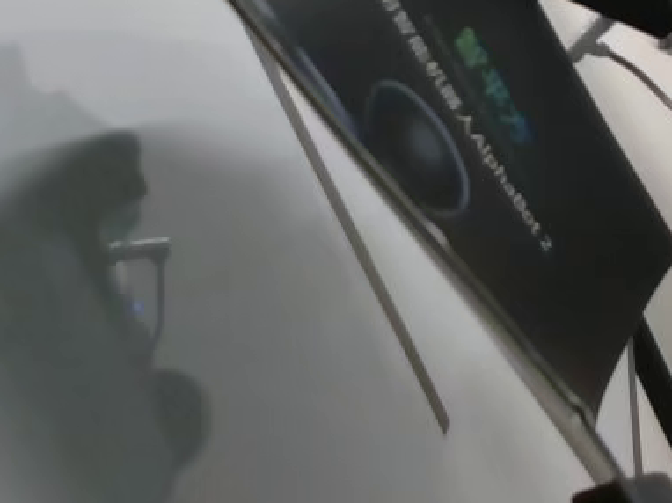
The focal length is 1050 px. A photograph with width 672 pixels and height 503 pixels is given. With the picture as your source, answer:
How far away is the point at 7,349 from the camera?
0.650 ft

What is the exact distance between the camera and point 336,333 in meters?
0.352

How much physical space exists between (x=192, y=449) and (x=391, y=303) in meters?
0.188

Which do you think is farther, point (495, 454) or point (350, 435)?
point (495, 454)

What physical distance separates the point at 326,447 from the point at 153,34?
13.0 cm

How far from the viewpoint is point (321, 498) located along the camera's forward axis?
291mm

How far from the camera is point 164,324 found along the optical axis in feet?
0.828

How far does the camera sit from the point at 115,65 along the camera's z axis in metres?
0.284

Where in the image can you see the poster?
[511, 171]

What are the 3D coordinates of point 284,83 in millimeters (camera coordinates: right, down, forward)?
(-19, -62, 400)

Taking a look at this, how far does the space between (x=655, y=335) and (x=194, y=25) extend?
1132 mm

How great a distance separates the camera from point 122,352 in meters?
0.232

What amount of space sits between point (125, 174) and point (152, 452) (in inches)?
2.93

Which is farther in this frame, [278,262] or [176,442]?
[278,262]

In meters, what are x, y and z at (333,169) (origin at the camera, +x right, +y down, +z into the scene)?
(-0.001, -0.032, 0.417)

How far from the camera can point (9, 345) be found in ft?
0.653

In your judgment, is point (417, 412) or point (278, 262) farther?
point (417, 412)

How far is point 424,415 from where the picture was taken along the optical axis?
40.3cm
